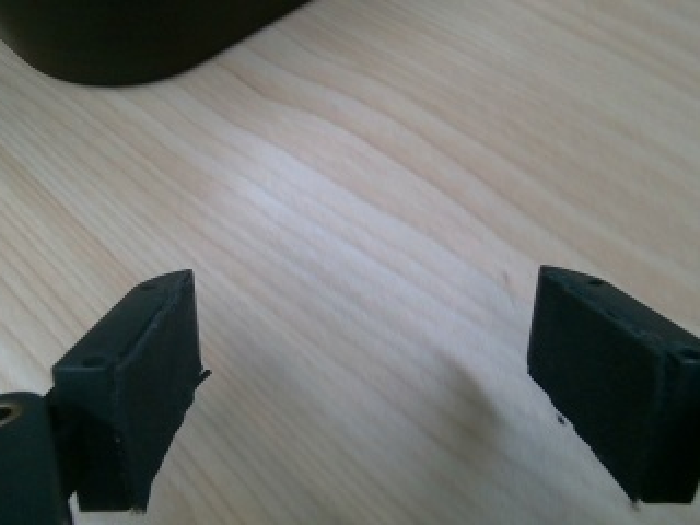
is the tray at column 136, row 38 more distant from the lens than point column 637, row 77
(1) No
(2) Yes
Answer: (1)
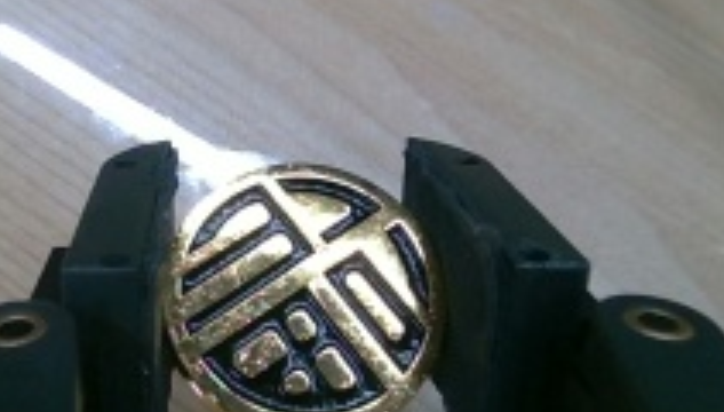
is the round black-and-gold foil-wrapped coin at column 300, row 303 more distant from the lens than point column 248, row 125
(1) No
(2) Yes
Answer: (1)
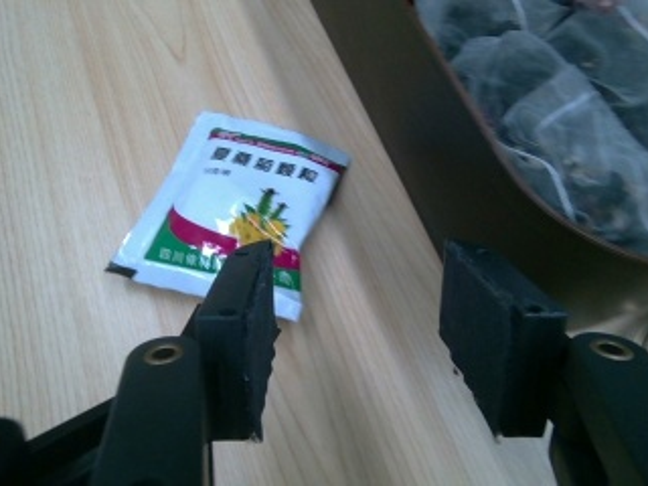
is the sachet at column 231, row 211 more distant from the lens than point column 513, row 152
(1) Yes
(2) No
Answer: (1)
